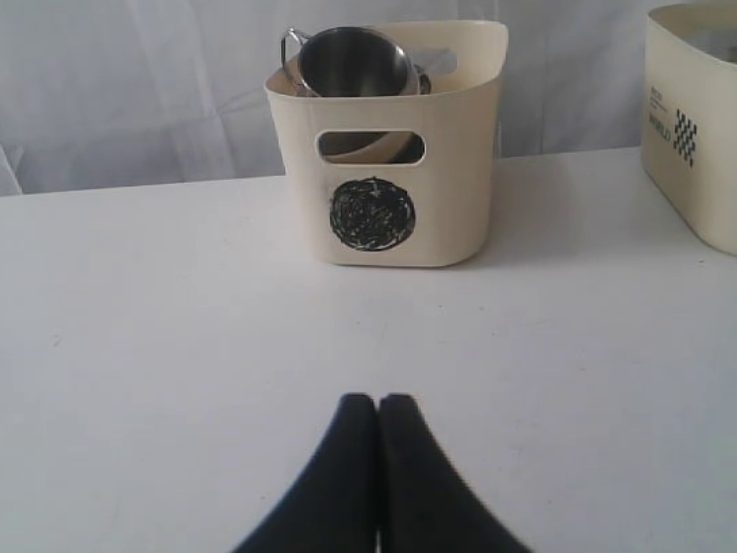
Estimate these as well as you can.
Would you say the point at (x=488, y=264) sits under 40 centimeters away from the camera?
No.
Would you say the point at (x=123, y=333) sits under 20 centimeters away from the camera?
No.
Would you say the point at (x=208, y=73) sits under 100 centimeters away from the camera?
Yes.
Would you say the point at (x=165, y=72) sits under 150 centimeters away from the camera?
Yes.
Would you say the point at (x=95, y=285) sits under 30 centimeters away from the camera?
No.
